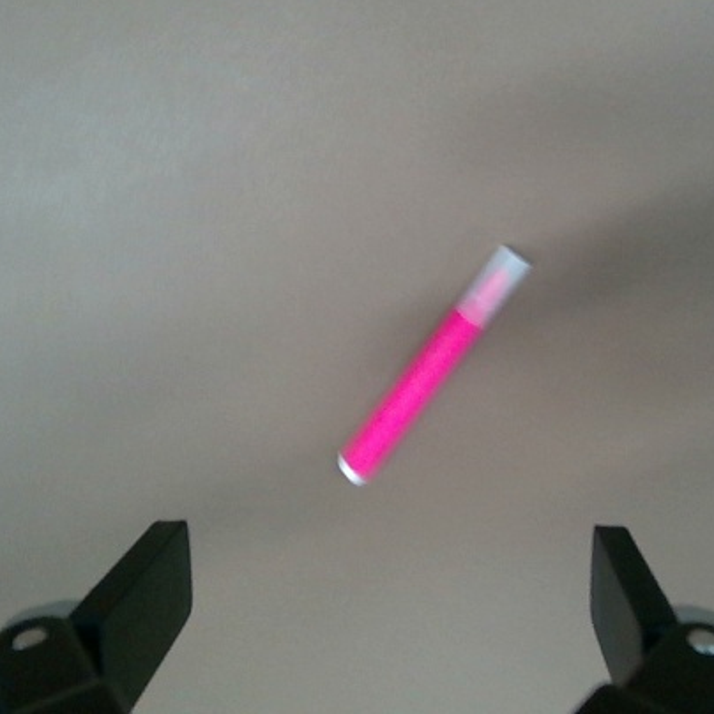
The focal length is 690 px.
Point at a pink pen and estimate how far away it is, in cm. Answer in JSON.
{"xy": [377, 439], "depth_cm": 32.5}
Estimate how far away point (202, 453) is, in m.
0.332
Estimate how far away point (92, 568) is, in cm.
34.8
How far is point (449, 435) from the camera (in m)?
0.332
